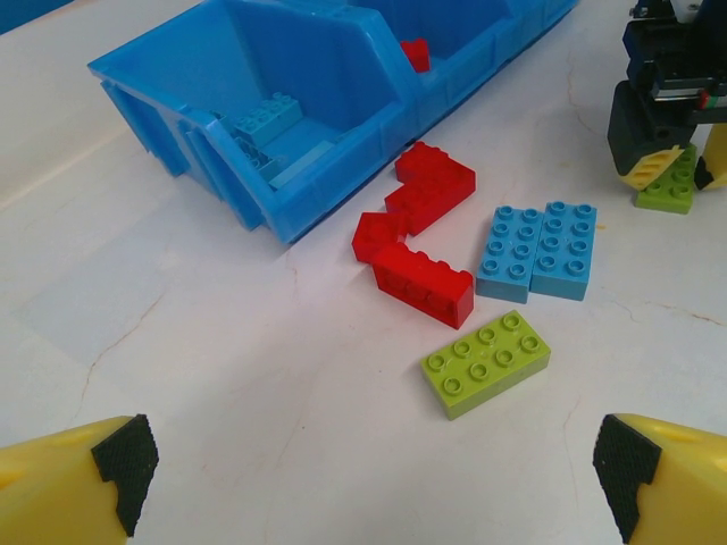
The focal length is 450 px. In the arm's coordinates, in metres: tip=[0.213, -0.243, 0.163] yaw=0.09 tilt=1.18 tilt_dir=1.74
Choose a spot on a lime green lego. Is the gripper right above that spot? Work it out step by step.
Lime green lego: pixel (503, 352)
Where the gripper would land: below the picture
Error right in the picture: about 0.049 m
Error up in the picture: about 0.090 m
Picture right, in the arm's axes = (cos(yaw), sin(yaw)) = (cos(0.09), sin(0.09)) = (0.996, 0.090)
Picture up, in the arm's axes = (-sin(yaw), cos(yaw)) = (-0.090, 0.996)
Move = error right * picture right + error up * picture up = 0.049 * (0.996, 0.090) + 0.090 * (-0.090, 0.996) = (0.041, 0.094) m
Target = tip + move = (0.213, -0.243) + (0.041, 0.094) = (0.254, -0.149) m
Length of the move = sqrt(0.041^2 + 0.094^2) = 0.103 m
Lined up (within 0.02 m)? 0.103 >= 0.02, so no
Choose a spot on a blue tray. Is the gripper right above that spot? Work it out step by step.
Blue tray: pixel (202, 74)
Where the gripper would land: below the picture
Error right in the picture: about -0.181 m
Error up in the picture: about 0.405 m
Picture right, in the arm's axes = (cos(yaw), sin(yaw)) = (cos(0.09), sin(0.09)) = (0.996, 0.090)
Picture up, in the arm's axes = (-sin(yaw), cos(yaw)) = (-0.090, 0.996)
Move = error right * picture right + error up * picture up = -0.181 * (0.996, 0.090) + 0.405 * (-0.090, 0.996) = (-0.217, 0.387) m
Target = tip + move = (0.213, -0.243) + (-0.217, 0.387) = (-0.004, 0.144) m
Length of the move = sqrt((-0.217)^2 + 0.387^2) = 0.444 m
Lined up (within 0.02 m)? 0.444 >= 0.02, so no
